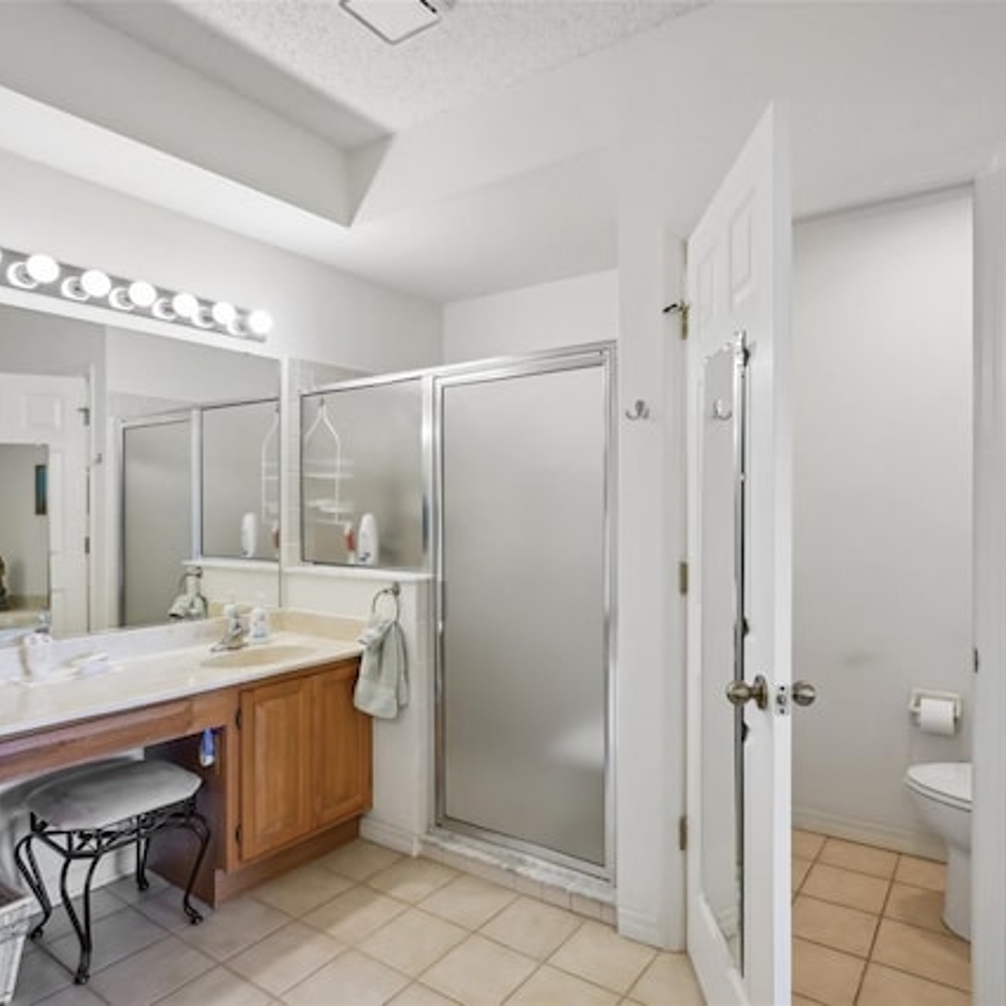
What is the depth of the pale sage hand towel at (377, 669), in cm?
259.0
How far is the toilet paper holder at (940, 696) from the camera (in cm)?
250.8
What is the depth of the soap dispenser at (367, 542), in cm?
283.8
